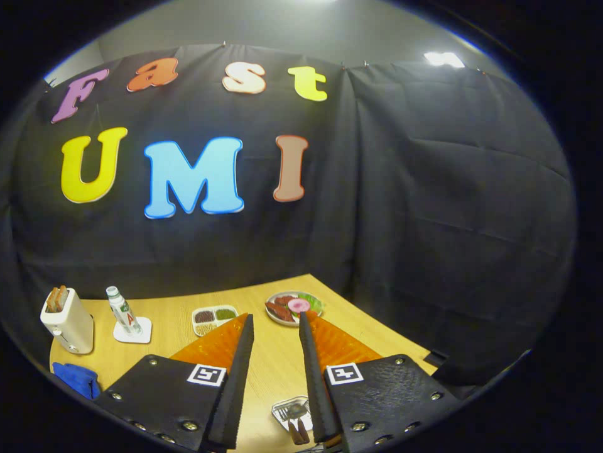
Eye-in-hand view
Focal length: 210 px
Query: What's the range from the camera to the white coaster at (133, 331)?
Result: It's about 0.363 m away.
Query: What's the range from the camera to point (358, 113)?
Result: It's about 0.875 m away.
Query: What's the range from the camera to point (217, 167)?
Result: It's about 0.655 m away.
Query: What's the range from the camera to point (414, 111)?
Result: It's about 0.654 m away.
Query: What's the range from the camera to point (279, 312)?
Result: It's about 0.594 m away.
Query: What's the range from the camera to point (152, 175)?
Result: It's about 0.534 m away.
